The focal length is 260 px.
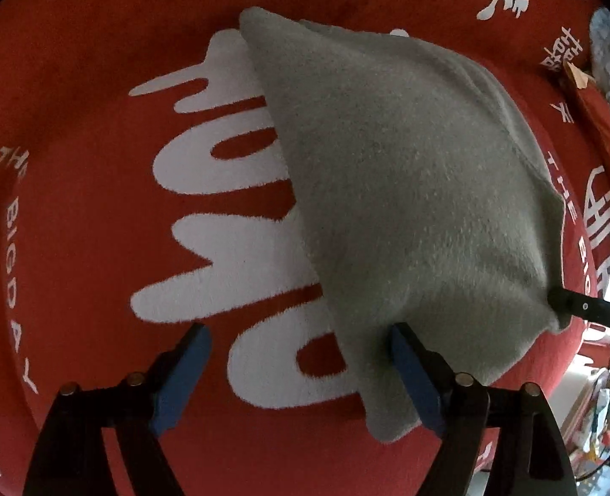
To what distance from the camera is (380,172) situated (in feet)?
0.428

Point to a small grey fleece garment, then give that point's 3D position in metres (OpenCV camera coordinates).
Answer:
(407, 186), at (0.054, -0.032, 0.128)

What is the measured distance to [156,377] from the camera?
0.234 feet

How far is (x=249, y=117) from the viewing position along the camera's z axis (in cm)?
17.0

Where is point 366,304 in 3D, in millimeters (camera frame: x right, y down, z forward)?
(30, 27, 120)

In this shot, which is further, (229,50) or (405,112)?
(229,50)

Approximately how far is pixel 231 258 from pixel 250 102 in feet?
0.388

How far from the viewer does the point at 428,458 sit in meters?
0.125

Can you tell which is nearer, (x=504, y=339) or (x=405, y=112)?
(x=504, y=339)

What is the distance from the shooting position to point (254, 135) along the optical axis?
16.7 cm

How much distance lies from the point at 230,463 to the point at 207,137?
21.7cm

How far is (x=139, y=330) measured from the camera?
0.434 ft

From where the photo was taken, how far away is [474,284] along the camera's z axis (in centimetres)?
12.2

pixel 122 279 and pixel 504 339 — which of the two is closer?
pixel 504 339

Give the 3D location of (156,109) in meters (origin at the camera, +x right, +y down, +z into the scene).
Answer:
(-0.115, -0.110, 0.161)

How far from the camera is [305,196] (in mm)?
141

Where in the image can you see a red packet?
(598, 126)

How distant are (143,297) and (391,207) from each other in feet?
0.497

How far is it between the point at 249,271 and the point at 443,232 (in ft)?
0.357
